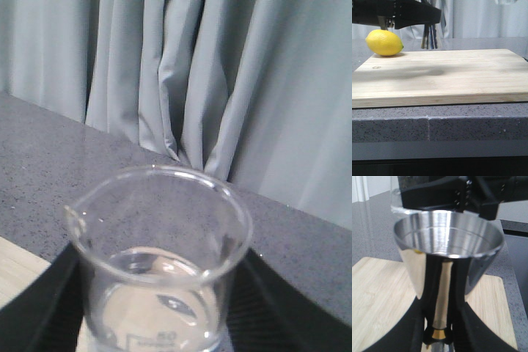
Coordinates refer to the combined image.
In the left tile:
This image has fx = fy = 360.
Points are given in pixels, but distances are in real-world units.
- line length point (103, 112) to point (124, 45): 13.1 centimetres
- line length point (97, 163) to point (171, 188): 44.8 centimetres
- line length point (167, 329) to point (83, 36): 61.2 centimetres
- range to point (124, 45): 56.7 centimetres
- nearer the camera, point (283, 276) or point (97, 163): Point (283, 276)
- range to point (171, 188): 11.9 centimetres
